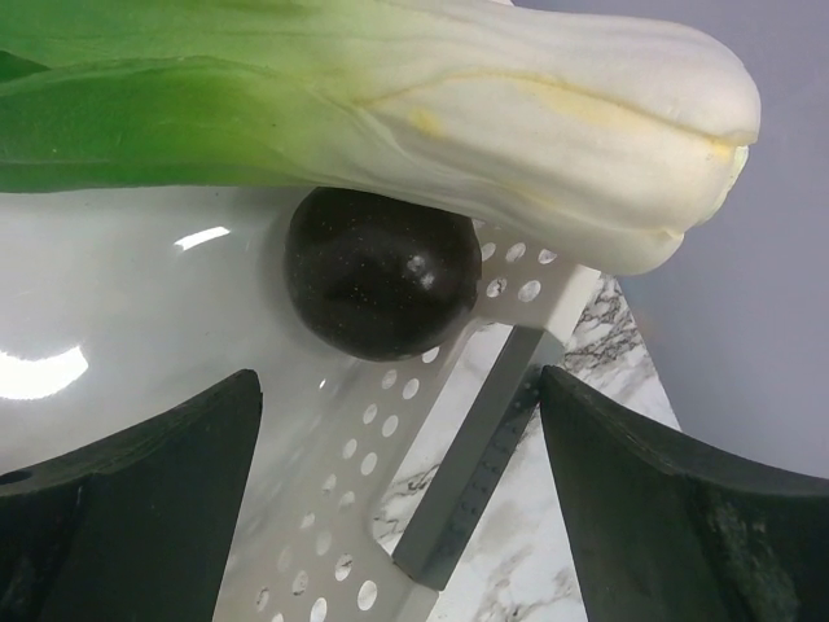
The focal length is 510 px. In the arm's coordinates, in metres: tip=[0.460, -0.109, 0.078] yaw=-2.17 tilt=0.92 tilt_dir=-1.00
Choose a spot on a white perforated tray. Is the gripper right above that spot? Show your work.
White perforated tray: pixel (297, 429)
Going straight down, the gripper lands at: (333, 357)
Gap right in the picture ~ -0.015 m
Gap up in the picture ~ -0.027 m
Picture right, in the arm's axes = (cos(yaw), sin(yaw)) = (cos(-2.17), sin(-2.17)) = (-0.564, -0.826)
Picture up, in the arm's axes = (-sin(yaw), cos(yaw)) = (0.826, -0.564)
Move = gap right * picture right + gap up * picture up = -0.015 * (-0.564, -0.826) + (-0.027) * (0.826, -0.564) = (-0.014, 0.028) m
Target = tip + move = (0.460, -0.109) + (-0.014, 0.028) = (0.446, -0.081) m
Distance to move = sqrt((-0.014)**2 + 0.028**2) = 0.031 m
Lined up (within 0.02 m)? 0.031 >= 0.02, so no
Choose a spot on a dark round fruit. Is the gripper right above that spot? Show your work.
Dark round fruit: pixel (381, 272)
Going straight down, the gripper lands at: (333, 357)
Gap right in the picture ~ -0.006 m (measured in the arm's xy plane; from this camera angle, the point appears right of the landing spot)
Gap up in the picture ~ 0.031 m
Picture right, in the arm's axes = (cos(yaw), sin(yaw)) = (cos(-2.17), sin(-2.17)) = (-0.564, -0.826)
Picture up, in the arm's axes = (-sin(yaw), cos(yaw)) = (0.826, -0.564)
Move = gap right * picture right + gap up * picture up = -0.006 * (-0.564, -0.826) + 0.031 * (0.826, -0.564) = (0.029, -0.013) m
Target = tip + move = (0.460, -0.109) + (0.029, -0.013) = (0.489, -0.122) m
Distance to move = sqrt(0.029**2 + (-0.013)**2) = 0.032 m
Lined up (within 0.02 m)? 0.032 >= 0.02, so no
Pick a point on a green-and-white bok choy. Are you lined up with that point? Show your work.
Green-and-white bok choy: pixel (389, 103)
Going straight down, the gripper lands at: (333, 357)
Gap right in the picture ~ -0.018 m (measured in the arm's xy plane; from this camera angle, the point appears right of the landing spot)
Gap up in the picture ~ 0.065 m
Picture right, in the arm's axes = (cos(yaw), sin(yaw)) = (cos(-2.17), sin(-2.17)) = (-0.564, -0.826)
Picture up, in the arm's axes = (-sin(yaw), cos(yaw)) = (0.826, -0.564)
Move = gap right * picture right + gap up * picture up = -0.018 * (-0.564, -0.826) + 0.065 * (0.826, -0.564) = (0.064, -0.022) m
Target = tip + move = (0.460, -0.109) + (0.064, -0.022) = (0.524, -0.131) m
Distance to move = sqrt(0.064**2 + (-0.022)**2) = 0.068 m
Lined up (within 0.02 m)? 0.068 >= 0.02, so no
